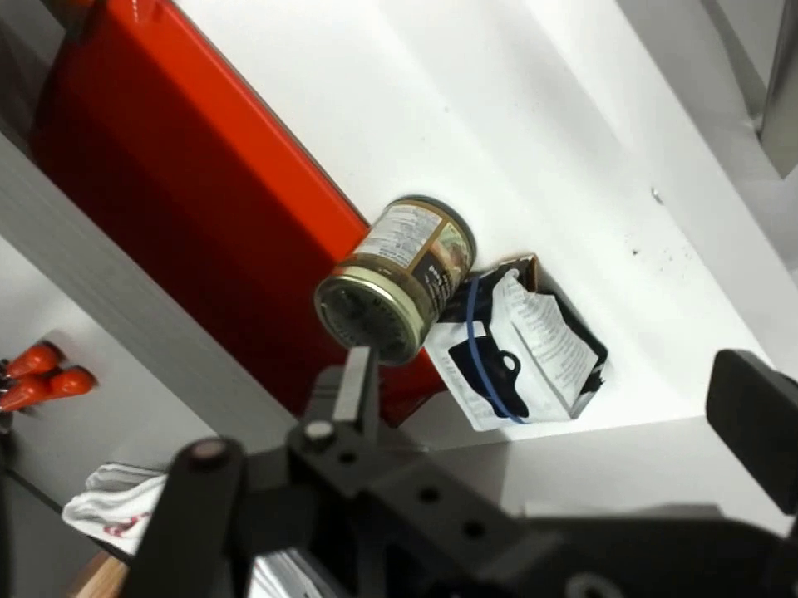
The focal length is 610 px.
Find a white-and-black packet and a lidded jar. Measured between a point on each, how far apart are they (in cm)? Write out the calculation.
White-and-black packet: pixel (519, 357), depth ≈ 37.7 cm
Lidded jar: pixel (408, 257), depth ≈ 36.2 cm
Gap in the image plane ≈ 9.2 cm
Depth gap = 37.7 - 36.2 = 1.5 cm
Straight-line distance = sqrt(gap in the image plane^2 + depth gap^2) = sqrt(9.2^2 + 1.5^2) = 9.3 cm
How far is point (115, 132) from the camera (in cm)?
48.1
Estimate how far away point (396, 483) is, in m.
0.094
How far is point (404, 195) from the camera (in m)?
0.409
